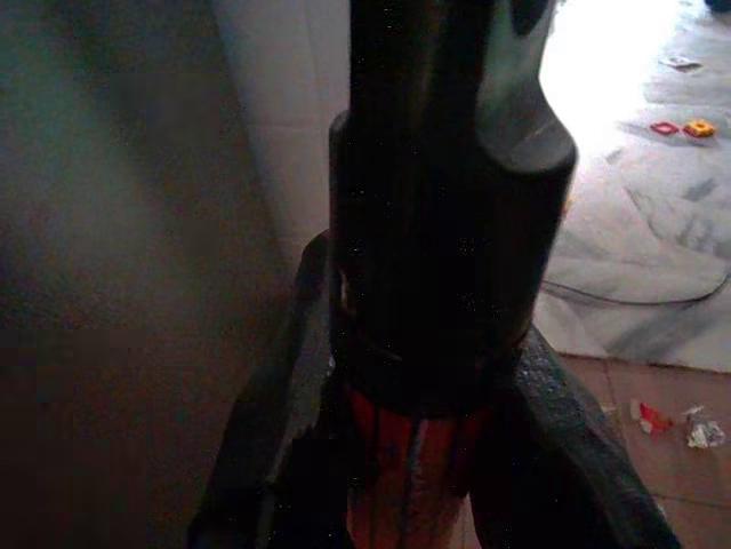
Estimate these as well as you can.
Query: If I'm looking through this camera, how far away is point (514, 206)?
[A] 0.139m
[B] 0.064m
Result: B
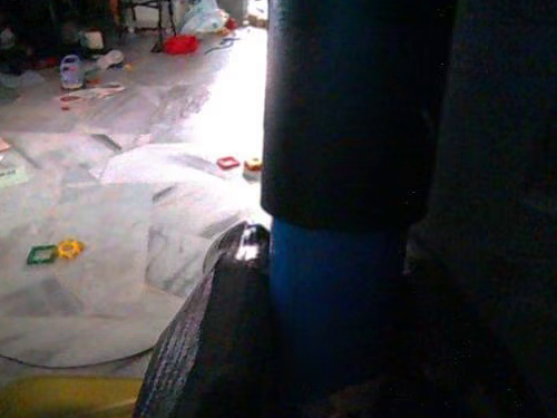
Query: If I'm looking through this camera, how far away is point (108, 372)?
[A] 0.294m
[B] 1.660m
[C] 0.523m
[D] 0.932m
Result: D
